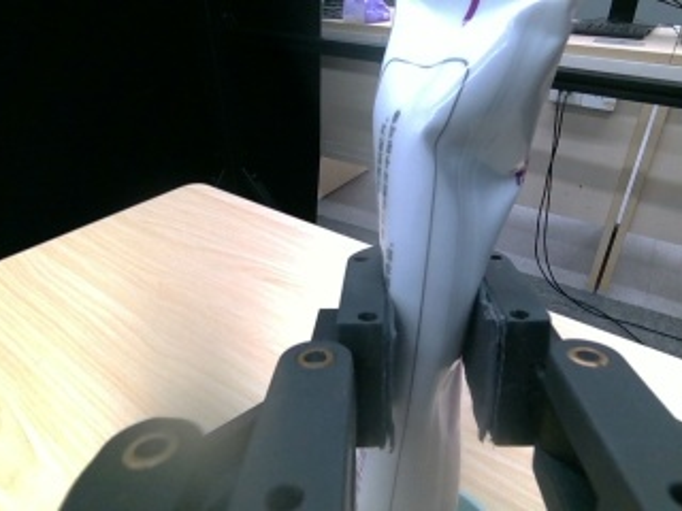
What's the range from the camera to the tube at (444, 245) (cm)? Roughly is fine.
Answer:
8 centimeters
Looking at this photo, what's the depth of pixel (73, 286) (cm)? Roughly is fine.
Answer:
49 centimeters
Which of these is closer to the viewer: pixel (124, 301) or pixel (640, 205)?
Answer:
pixel (124, 301)
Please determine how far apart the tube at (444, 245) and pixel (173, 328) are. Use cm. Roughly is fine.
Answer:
39 centimeters
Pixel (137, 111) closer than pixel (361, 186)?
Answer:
yes
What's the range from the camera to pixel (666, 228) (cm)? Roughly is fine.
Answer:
126 centimeters
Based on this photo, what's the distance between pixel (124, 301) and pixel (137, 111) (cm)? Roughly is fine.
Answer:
87 centimeters
